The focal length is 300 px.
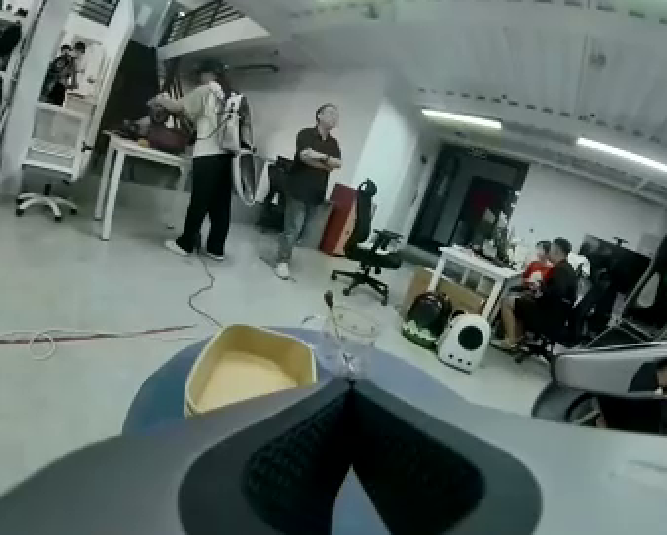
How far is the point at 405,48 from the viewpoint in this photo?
3.050 metres

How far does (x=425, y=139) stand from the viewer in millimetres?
4885

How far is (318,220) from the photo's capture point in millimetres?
4091

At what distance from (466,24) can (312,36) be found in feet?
7.382

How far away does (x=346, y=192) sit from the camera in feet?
13.385

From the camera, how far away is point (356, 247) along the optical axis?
9.556 ft

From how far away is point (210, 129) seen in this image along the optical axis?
2.111m

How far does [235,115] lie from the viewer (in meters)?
2.100

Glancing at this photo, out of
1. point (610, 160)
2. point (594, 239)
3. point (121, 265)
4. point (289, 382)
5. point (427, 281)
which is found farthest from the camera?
point (594, 239)

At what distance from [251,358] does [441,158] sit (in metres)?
5.521

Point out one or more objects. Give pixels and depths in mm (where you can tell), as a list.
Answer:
- glass bowl [350, 334]
- yellow container [245, 372]: 361 mm

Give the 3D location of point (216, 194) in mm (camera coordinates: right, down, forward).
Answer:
(-980, -595, 2349)

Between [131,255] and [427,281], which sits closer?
[131,255]

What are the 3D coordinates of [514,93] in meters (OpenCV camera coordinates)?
(2.343, -2.235, 3.106)

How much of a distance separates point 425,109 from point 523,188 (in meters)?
2.183

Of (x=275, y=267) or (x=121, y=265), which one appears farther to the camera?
(x=275, y=267)

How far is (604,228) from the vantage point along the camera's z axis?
3720mm

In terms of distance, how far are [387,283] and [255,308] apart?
2.057 metres
